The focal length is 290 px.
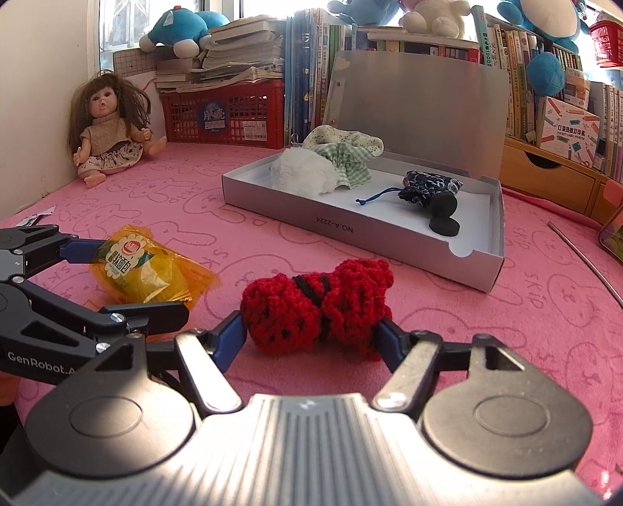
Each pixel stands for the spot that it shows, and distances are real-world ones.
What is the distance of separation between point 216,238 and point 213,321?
0.350 ft

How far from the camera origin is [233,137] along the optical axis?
600 mm

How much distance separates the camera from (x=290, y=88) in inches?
19.76

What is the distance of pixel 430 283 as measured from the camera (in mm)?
215

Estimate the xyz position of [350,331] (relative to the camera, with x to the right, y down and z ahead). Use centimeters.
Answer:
(1.8, 3.7, 12.5)

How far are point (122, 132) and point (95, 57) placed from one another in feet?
0.797

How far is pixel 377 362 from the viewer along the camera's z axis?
6.13 inches

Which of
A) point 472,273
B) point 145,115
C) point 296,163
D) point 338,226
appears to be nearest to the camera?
point 472,273

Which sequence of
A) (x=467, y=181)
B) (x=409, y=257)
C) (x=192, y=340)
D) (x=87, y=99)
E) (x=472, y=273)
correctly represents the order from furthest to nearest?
(x=87, y=99)
(x=467, y=181)
(x=409, y=257)
(x=472, y=273)
(x=192, y=340)

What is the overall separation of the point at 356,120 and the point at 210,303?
0.407 m

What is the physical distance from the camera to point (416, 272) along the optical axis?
8.91 inches

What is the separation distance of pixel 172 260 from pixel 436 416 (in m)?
0.164

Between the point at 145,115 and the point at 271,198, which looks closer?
the point at 271,198

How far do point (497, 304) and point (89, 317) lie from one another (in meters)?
0.264

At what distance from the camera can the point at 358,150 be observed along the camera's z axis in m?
0.355

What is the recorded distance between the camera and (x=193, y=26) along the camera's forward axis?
49.2 cm

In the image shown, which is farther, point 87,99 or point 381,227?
point 87,99

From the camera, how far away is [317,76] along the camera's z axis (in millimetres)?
481

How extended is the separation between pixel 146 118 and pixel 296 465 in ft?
2.295

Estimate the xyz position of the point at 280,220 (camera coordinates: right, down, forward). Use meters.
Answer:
(-0.029, -0.028, 0.292)

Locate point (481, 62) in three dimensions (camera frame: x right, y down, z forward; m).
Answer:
(0.293, -0.316, 0.352)

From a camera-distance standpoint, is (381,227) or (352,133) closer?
(381,227)

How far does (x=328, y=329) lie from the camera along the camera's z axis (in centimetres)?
13.2
